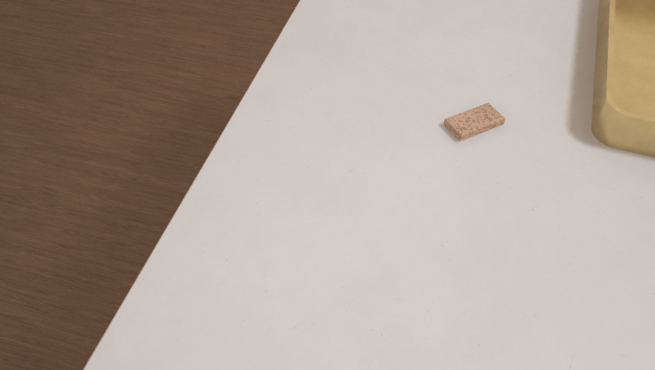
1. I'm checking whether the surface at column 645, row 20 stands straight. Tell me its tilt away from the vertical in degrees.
90
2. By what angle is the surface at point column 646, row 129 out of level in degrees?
90
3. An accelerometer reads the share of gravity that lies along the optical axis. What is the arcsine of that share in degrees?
49
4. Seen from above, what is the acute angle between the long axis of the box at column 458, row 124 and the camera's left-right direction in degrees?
28
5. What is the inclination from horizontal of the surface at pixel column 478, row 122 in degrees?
0
